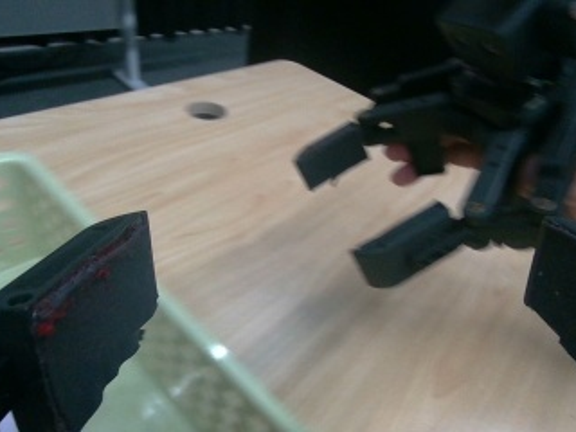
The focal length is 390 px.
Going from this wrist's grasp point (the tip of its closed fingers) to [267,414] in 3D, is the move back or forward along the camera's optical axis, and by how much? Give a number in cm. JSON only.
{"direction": "forward", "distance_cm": 4.1}

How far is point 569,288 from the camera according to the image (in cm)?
7.4

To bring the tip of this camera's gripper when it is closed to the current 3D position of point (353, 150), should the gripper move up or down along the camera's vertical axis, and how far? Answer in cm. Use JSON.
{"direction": "up", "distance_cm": 4.5}

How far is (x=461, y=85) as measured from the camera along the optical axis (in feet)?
0.61

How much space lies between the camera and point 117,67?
1.89m

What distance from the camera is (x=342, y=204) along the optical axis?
0.40m

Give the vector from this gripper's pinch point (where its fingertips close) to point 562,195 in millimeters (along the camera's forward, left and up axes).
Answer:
(23, -85, 15)

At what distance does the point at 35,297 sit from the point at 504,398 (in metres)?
0.30

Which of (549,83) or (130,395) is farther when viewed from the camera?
(130,395)

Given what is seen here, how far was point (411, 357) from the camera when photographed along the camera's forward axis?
0.28 m

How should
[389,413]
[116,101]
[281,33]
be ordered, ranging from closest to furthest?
[389,413] → [116,101] → [281,33]

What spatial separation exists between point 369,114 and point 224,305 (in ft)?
0.55

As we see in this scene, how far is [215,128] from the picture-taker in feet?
1.55

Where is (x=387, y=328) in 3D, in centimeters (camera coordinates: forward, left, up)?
(29.2, -7.6, -8.5)

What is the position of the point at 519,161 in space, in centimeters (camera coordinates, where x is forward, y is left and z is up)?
(15.3, -9.3, 2.2)

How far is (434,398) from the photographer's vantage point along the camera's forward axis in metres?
0.26

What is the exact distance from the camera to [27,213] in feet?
0.86

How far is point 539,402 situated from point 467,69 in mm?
234

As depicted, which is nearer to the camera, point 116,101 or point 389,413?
point 389,413

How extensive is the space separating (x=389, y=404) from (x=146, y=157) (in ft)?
1.04

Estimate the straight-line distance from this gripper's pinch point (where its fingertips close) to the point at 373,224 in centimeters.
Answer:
28.0

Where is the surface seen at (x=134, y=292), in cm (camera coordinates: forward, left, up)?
(8.1, 3.1, -1.6)

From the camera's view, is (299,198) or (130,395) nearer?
(130,395)

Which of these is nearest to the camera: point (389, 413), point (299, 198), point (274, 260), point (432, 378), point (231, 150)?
point (389, 413)

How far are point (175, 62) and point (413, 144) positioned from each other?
2.10 m

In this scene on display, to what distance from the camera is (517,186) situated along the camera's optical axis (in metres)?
0.15

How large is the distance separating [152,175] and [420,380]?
29.4 centimetres
